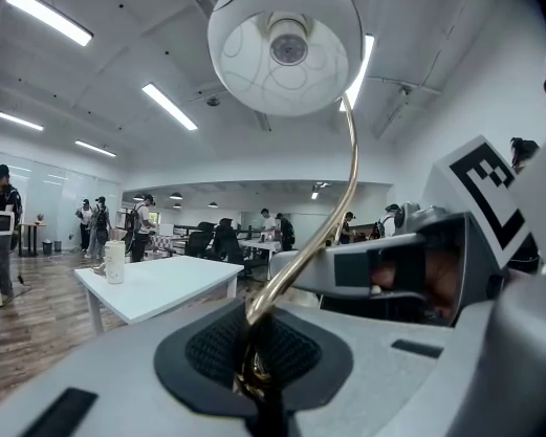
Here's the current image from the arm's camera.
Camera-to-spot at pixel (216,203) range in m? 5.68 meters
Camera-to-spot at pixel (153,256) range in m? 3.24 meters
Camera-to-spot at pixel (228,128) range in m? 3.56 meters
